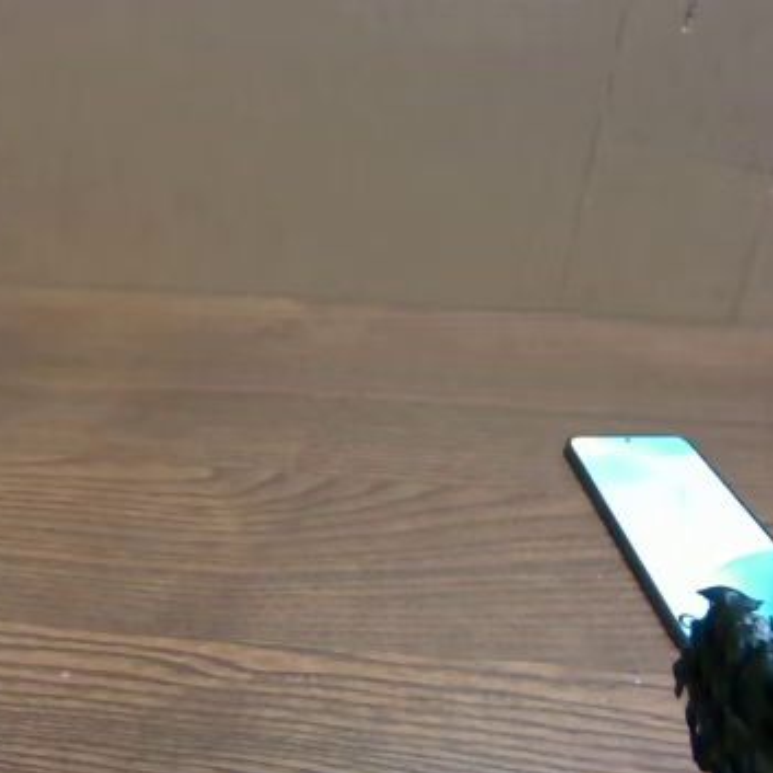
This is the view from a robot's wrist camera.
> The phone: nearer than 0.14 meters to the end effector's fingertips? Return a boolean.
false
